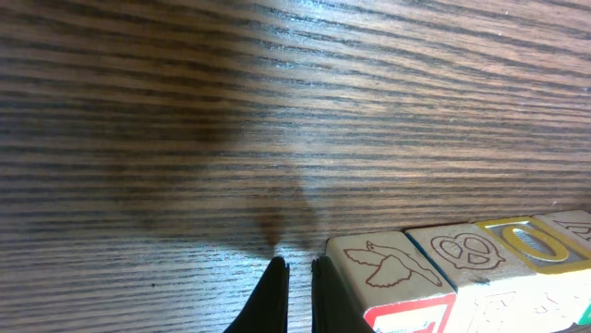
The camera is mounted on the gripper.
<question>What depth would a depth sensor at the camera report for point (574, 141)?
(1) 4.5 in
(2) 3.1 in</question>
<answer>(1) 4.5 in</answer>
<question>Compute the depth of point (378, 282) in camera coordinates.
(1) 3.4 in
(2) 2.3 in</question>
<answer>(1) 3.4 in</answer>
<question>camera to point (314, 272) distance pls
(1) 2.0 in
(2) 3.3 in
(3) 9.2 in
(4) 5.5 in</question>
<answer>(2) 3.3 in</answer>
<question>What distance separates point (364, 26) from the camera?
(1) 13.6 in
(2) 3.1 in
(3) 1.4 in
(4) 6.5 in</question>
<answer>(2) 3.1 in</answer>
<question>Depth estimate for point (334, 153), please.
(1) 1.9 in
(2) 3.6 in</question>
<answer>(2) 3.6 in</answer>
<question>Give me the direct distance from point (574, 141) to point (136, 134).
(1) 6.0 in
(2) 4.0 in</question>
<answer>(1) 6.0 in</answer>
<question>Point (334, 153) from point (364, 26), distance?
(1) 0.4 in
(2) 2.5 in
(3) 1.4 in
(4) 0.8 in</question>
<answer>(3) 1.4 in</answer>
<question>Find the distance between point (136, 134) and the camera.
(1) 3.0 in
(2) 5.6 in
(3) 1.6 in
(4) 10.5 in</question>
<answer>(1) 3.0 in</answer>
